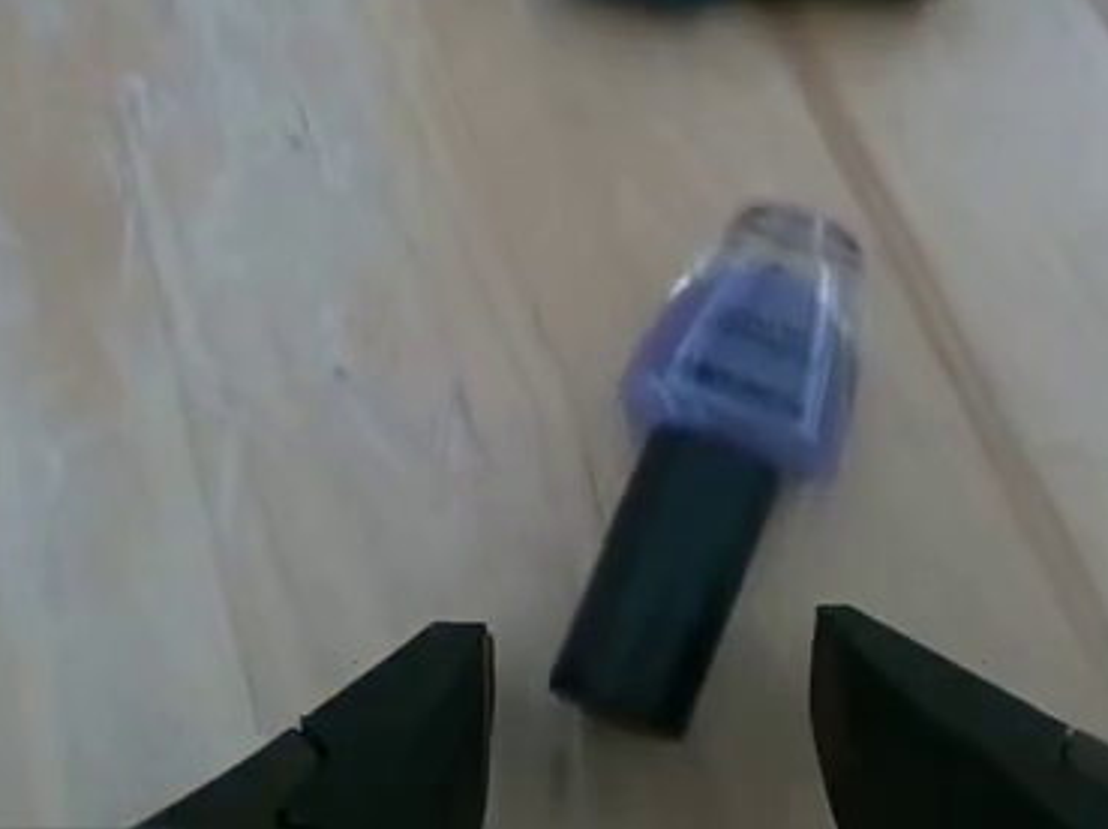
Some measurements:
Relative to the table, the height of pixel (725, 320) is 1.7 cm.
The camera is 11.6 cm above the table.
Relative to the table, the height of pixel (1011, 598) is 0.0 cm.
